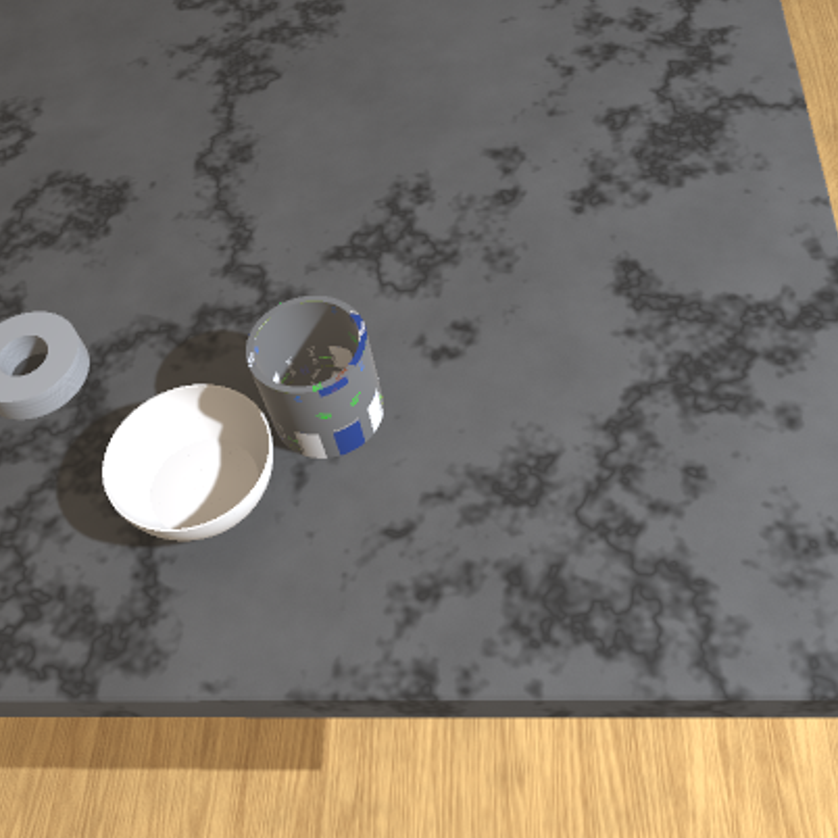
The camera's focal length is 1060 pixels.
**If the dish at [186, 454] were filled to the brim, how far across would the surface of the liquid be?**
About 0.09 m.

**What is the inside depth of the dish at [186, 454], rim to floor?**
About 0.03 m.

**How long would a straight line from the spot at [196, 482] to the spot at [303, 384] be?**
About 0.09 m.

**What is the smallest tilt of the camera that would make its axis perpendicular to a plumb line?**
About 55 degrees.

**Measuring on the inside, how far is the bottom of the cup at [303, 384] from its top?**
About 0.06 m.

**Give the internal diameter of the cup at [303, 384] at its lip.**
About 0.06 m.

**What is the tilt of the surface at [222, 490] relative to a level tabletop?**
About 0 degrees.

